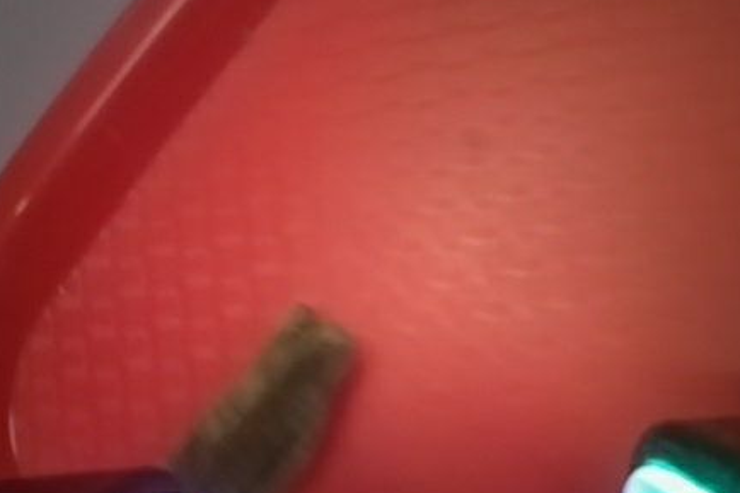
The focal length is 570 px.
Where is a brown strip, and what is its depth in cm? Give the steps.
Pixel: (268, 422)
Endpoints: (226, 391), (309, 463)
Size in the image = sqrt((309 - 226)^2 + (463 - 391)^2) = 110 px
Physical size ≈ 2.4 cm
Depth = focal length * physical size / size in the image = 570 * 2.4 / 110 = 12.4 cm
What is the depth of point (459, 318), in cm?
12.5
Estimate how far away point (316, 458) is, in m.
0.125
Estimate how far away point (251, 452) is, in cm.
12.3
